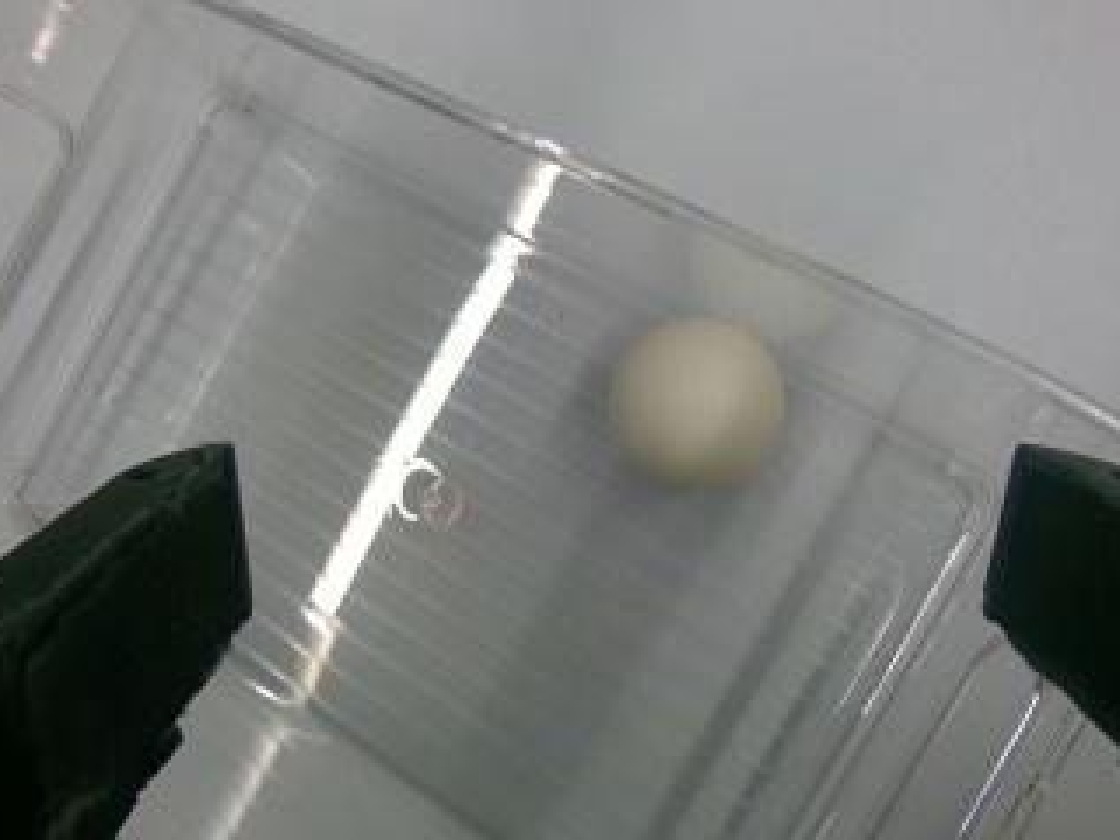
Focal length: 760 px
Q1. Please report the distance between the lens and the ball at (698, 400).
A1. 17 centimeters

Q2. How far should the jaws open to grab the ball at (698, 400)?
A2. 4 centimeters

